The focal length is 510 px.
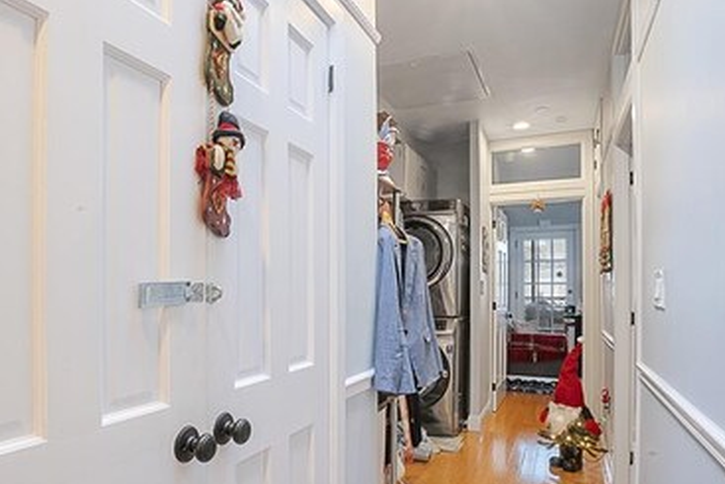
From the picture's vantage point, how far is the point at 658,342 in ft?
5.99

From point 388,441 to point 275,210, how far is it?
1.51m

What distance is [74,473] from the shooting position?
722 mm

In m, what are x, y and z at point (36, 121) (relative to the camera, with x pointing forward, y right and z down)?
(0.72, -0.47, -0.17)

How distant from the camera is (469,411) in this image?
4.33 meters

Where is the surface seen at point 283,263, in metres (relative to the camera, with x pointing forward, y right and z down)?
(1.35, -0.22, 0.06)

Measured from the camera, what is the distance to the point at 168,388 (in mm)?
927

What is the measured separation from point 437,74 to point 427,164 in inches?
66.9

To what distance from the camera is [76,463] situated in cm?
73

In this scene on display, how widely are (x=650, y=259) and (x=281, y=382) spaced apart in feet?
4.90

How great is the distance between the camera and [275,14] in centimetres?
137

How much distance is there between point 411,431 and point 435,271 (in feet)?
5.00

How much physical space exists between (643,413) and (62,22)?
7.76 ft

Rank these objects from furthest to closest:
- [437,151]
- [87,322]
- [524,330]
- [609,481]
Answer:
[524,330]
[437,151]
[609,481]
[87,322]

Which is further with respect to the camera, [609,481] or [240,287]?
[609,481]

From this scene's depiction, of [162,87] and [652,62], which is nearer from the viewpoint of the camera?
[162,87]

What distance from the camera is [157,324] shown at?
0.92 meters

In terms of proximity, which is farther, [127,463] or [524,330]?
[524,330]

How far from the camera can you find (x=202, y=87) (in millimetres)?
1068

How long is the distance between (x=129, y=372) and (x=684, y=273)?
1.47 m

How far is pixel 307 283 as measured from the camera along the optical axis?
57.9 inches

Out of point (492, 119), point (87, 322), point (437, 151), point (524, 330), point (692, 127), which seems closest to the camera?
point (87, 322)

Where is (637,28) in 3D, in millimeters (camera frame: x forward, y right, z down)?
(2255, 1113, -858)
